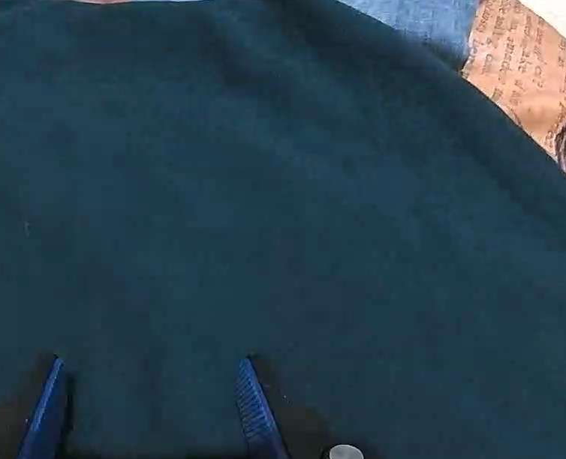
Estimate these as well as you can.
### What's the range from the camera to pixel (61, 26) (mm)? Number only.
231

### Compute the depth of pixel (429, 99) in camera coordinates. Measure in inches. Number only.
7.4

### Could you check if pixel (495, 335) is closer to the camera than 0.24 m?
Yes.

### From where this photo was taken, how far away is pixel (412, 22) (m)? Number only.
0.231

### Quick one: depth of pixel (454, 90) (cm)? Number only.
19.1

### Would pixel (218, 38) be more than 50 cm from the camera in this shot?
No.

